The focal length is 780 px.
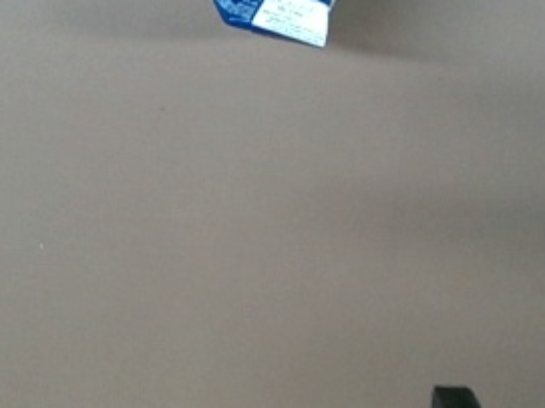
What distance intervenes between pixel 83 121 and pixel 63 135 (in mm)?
21

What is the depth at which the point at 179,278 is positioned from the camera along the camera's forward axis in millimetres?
652

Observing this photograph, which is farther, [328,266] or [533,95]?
[328,266]

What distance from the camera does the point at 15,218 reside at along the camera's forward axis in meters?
0.642

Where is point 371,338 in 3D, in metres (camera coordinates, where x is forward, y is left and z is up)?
(0.661, -0.081, -0.110)

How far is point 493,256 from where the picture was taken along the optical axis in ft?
2.089

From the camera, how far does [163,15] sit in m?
0.592

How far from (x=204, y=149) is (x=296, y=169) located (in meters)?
0.075

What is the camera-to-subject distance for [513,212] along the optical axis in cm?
62.6

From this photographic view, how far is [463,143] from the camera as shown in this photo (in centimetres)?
61.2

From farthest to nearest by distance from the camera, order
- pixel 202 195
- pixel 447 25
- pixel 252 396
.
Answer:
pixel 252 396, pixel 202 195, pixel 447 25

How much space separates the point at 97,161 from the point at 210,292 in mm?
142

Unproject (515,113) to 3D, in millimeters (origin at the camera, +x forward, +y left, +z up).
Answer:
(604, -188, 71)

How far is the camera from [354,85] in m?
0.602

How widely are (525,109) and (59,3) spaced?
0.371 metres

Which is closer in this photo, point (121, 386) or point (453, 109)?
point (453, 109)

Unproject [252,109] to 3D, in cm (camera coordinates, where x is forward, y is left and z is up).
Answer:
(61.0, 1.6, 7.5)

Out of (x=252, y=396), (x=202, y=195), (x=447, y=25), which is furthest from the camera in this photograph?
(x=252, y=396)

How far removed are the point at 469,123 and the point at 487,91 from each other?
0.028 m

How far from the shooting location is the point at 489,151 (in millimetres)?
613

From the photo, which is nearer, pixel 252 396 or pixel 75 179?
pixel 75 179

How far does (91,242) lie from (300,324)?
0.186 metres

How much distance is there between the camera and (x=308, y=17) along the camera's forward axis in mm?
392
